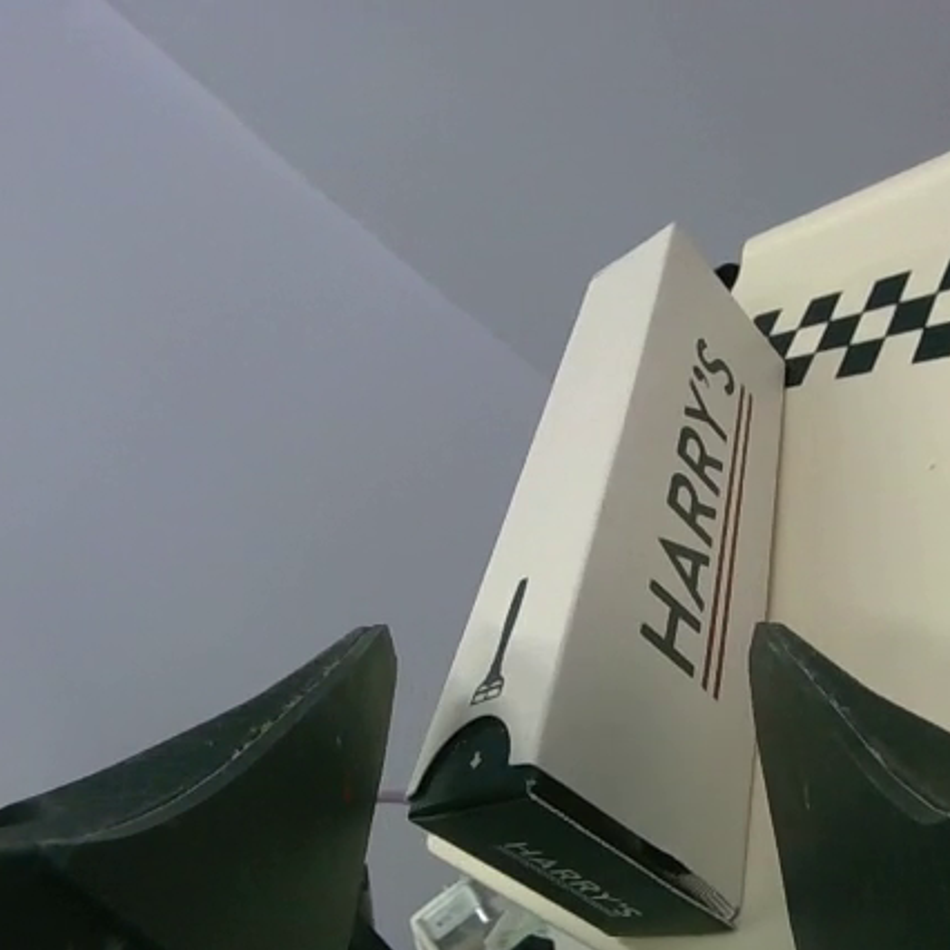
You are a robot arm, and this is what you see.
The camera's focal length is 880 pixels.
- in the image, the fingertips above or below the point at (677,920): above
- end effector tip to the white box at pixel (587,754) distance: 1.9 cm
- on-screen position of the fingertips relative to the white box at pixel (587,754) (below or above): above
